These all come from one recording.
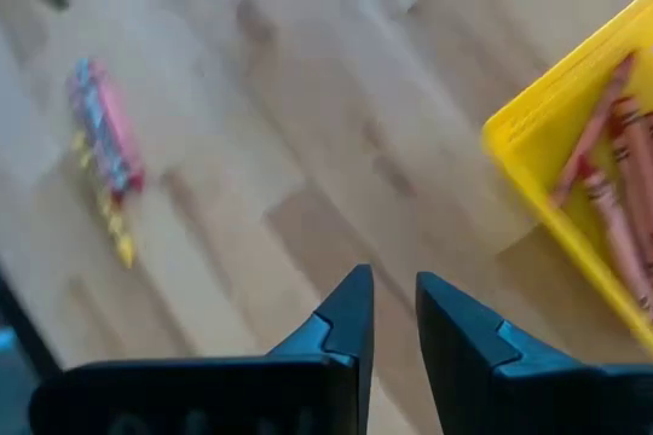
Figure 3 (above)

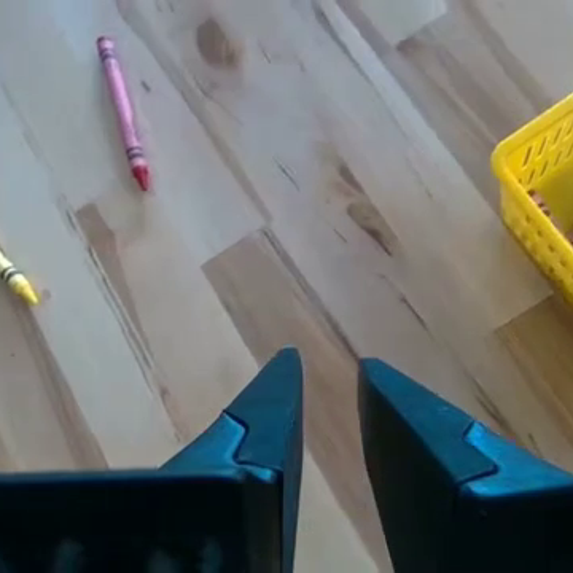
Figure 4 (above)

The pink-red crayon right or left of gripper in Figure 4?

left

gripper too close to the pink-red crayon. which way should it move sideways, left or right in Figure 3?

left

